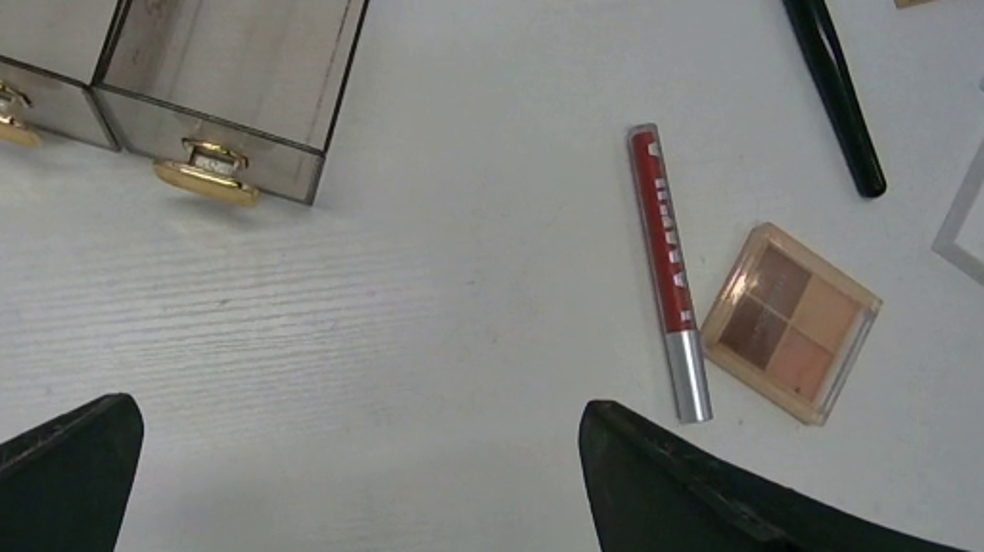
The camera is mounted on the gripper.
In the left-right direction, the square palette seen at (791, 322) is displaced from the claw by 0.18 meters right.
To reach the red lip pencil seen at (658, 267), the hand has to go right.
Moving straight along its axis, the tool tip reaches the level of the red lip pencil seen at (658, 267) after 0.14 meters.
To be level with the square palette seen at (791, 322), the gripper must still advance 0.13 meters.
